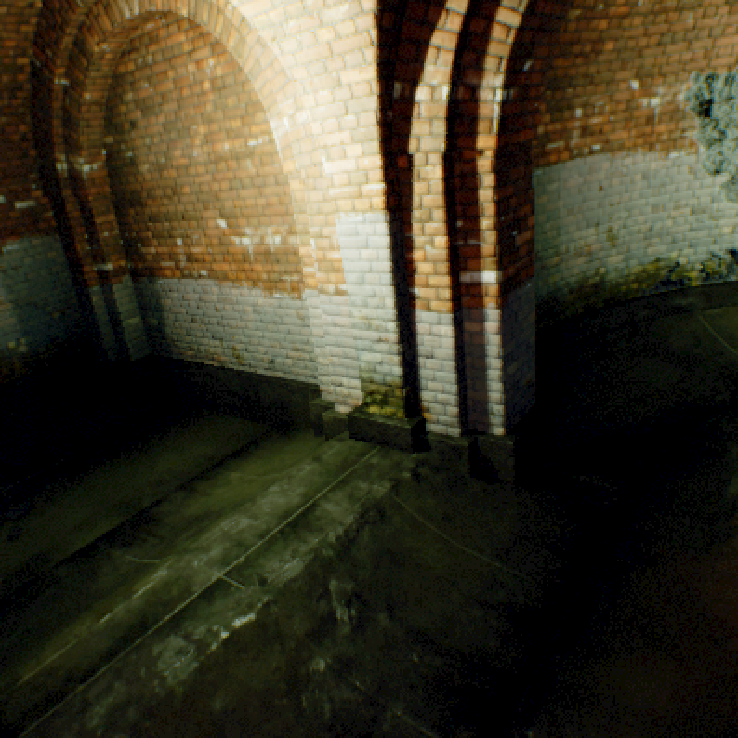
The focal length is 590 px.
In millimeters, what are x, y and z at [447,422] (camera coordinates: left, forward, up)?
(-585, 4752, -421)

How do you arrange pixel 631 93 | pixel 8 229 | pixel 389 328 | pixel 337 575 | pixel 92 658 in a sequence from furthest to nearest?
pixel 8 229, pixel 631 93, pixel 389 328, pixel 337 575, pixel 92 658

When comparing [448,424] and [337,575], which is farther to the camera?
[448,424]

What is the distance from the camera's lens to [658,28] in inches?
235

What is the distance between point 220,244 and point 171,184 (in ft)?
2.90

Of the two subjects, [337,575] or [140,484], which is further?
[140,484]

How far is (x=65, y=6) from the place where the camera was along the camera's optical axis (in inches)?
216

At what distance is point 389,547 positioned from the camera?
3.96 metres

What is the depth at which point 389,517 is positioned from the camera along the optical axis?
4148 millimetres

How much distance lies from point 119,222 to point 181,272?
3.84ft

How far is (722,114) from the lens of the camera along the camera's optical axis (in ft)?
21.6

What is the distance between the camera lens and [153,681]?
291 centimetres

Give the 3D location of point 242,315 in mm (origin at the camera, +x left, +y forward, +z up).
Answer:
(1400, 6349, 588)

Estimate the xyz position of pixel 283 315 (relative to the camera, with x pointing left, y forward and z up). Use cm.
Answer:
(90, 599, 55)

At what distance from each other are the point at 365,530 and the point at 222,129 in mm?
3964

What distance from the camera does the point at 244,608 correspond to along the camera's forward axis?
3334mm

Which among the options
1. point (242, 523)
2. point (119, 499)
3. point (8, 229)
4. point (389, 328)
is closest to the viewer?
point (242, 523)

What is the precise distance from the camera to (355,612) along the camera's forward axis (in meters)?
3.52

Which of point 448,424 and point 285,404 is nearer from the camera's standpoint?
point 448,424

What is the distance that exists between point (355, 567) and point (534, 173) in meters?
4.08

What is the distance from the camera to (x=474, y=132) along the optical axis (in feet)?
12.9

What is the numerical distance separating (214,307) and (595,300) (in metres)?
4.27

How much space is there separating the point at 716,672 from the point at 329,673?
2028mm
